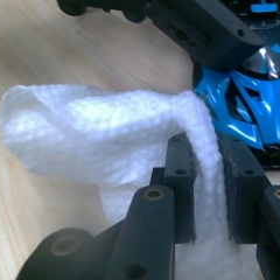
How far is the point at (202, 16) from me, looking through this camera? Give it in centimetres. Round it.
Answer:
9
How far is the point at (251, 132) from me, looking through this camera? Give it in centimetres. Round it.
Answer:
10
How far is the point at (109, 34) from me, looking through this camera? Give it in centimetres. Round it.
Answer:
18
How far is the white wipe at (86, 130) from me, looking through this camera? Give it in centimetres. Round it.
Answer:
10
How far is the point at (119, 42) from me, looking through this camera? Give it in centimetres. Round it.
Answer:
17
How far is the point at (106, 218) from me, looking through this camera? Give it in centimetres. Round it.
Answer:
10
